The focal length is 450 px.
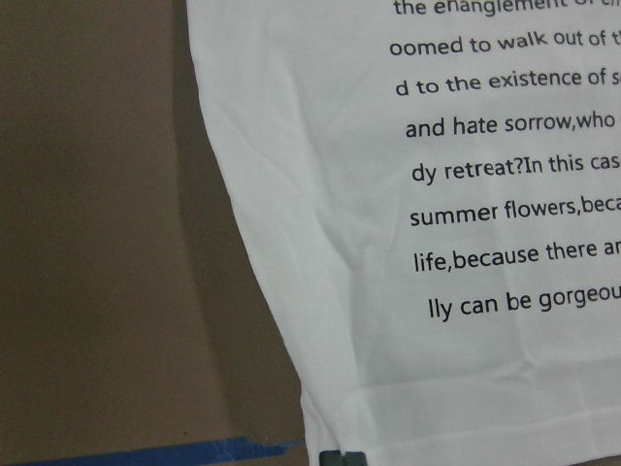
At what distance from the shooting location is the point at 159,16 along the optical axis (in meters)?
0.224

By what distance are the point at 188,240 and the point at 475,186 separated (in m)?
0.143

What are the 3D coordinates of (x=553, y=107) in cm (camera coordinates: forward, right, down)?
(23.5, 12.6, -6.7)

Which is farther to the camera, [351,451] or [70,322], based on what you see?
[70,322]

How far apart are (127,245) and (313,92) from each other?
4.55 inches

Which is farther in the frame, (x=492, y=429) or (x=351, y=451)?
(x=492, y=429)

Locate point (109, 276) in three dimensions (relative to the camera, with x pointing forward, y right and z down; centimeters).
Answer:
(20.7, -9.3, 1.9)

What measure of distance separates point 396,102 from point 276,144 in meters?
0.065

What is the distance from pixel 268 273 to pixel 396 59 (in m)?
0.128

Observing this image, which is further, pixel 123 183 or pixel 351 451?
pixel 123 183

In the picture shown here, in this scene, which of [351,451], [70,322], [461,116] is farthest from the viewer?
[461,116]

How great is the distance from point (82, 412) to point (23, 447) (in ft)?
0.093

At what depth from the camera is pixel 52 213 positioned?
0.683ft

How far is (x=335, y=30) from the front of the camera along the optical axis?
22.9 cm

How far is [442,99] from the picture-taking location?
0.750ft

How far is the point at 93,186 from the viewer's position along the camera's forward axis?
0.211m

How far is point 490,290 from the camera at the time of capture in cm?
22.0

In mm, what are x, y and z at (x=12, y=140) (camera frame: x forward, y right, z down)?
(210, -140, -45)

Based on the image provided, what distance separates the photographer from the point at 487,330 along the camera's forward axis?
217 mm

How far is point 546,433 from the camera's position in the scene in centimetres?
21.5

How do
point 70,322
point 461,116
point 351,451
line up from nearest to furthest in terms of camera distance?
point 351,451
point 70,322
point 461,116

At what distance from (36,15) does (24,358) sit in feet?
0.535

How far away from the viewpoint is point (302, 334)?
18.3 cm
